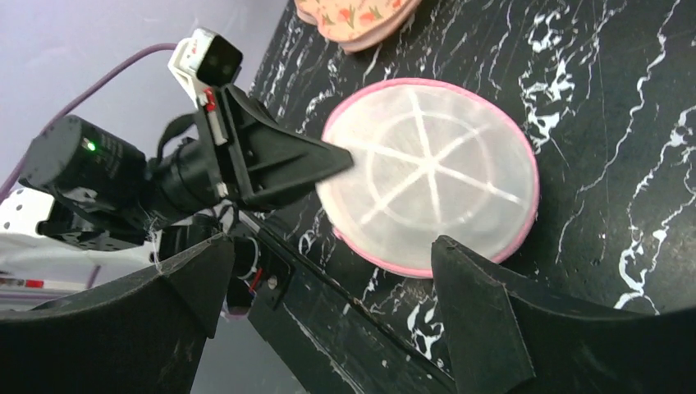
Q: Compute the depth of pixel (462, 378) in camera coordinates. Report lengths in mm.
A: 111mm
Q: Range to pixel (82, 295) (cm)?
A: 8.4cm
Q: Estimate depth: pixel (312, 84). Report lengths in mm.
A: 592mm
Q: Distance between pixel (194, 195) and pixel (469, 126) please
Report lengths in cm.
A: 22.4cm
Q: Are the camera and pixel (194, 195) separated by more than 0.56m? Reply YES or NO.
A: NO
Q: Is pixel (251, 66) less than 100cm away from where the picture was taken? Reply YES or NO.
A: YES
